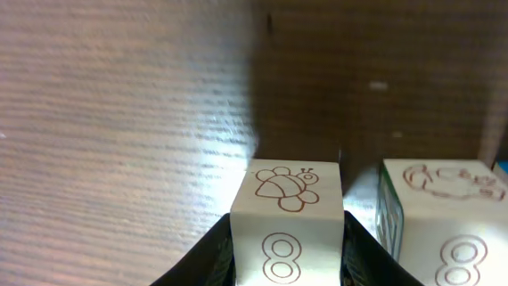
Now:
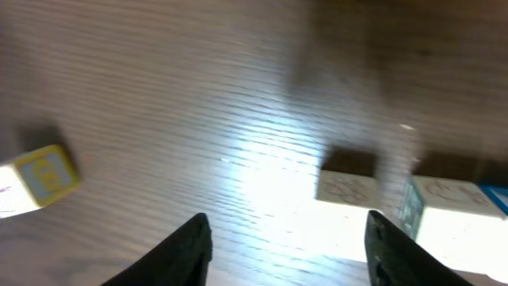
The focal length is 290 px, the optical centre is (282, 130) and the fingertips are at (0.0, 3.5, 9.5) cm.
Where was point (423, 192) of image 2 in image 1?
[400, 188]
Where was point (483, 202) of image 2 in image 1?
[502, 194]
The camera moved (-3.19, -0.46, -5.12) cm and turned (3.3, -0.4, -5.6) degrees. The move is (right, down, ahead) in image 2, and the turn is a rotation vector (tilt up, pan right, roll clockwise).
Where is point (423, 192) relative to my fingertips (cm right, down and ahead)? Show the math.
Match in image 1: (400, 188)
Lens distortion: small
Without the rotation = (400, 188) rotated by (-3.3, 0.4, 5.6) degrees = (397, 217)
Disparity in x = 397 - 423 = -26 px
Pixels from centre = 397 - 282 = 115 px
Depth = (focal length * move right - pixels from centre * move ahead) / disparity = (290 * (-3.19) - 115 * (-5.12)) / (-26) = (-925.1 - (-588.8)) / (-26) = -336.3 / (-26) = 12.9 cm
Right of the camera = (x - centre x) * depth / focal length = (423 - 282) * 12.9 / 290 = 6.3 cm
Down from the camera = (y - centre y) * depth / focal length = (192 - 130) * 12.9 / 290 = 2.8 cm
Offset = (right, down, depth) - fingertips = (6.3, 2.8, 12.9) - (0.0, 3.5, 9.5) = (6.3, -0.7, 3.4) cm
Would the fingertips close on that exact spot? no
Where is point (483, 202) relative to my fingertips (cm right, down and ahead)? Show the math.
Match in image 1: (502, 194)
Lens distortion: small
Without the rotation = (502, 194) rotated by (-3.3, 0.4, 5.6) degrees = (501, 234)
Disparity in y = 234 - 202 = 32 px
Pixels from centre = 234 - 130 = 104 px
Depth = (focal length * move down - pixels from centre * move ahead) / disparity = (290 * (-0.46) - 104 * (-5.12)) / 32 = (-133.4 - (-532.48)) / 32 = 399.08 / 32 = 12.5 cm
Right of the camera = (x - centre x) * depth / focal length = (483 - 282) * 12.5 / 290 = 8.7 cm
Down from the camera = (y - centre y) * depth / focal length = (202 - 130) * 12.5 / 290 = 3.1 cm
Offset = (right, down, depth) - fingertips = (8.7, 3.1, 12.5) - (0.0, 3.5, 9.5) = (8.7, -0.4, 3.0) cm
Would the fingertips close on that exact spot? no
